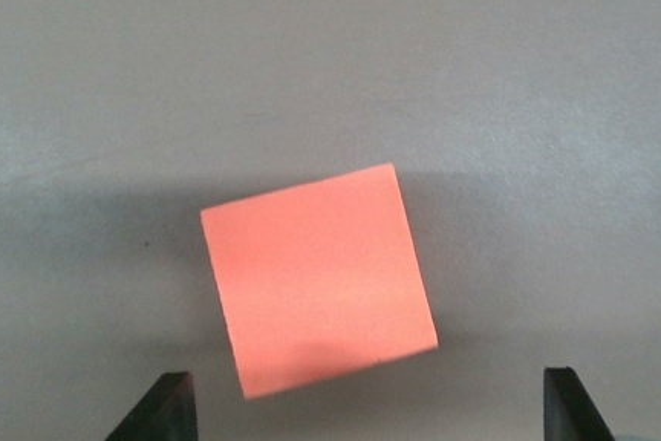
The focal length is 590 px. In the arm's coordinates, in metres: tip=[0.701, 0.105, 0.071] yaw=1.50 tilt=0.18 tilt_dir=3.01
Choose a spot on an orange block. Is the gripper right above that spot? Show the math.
Orange block: pixel (323, 300)
Where the gripper would land: (373, 364)
Gap right in the image: about -0.015 m
Gap up in the image: about 0.019 m
Image right, in the arm's axes = (cos(yaw), sin(yaw)) = (cos(1.50), sin(1.50)) = (0.071, 0.997)
Image up, in the arm's axes = (-sin(yaw), cos(yaw)) = (-0.997, 0.071)
Move = gap right * image right + gap up * image up = -0.015 * (0.071, 0.997) + 0.019 * (-0.997, 0.071) = (-0.020, -0.014) m
New position = tip + move = (0.701, 0.105) + (-0.020, -0.014) = (0.681, 0.091) m
Length of the move = sqrt((-0.020)^2 + (-0.014)^2) = 0.024 m
Lined up (within 0.02 m)? 0.024 >= 0.02, so no
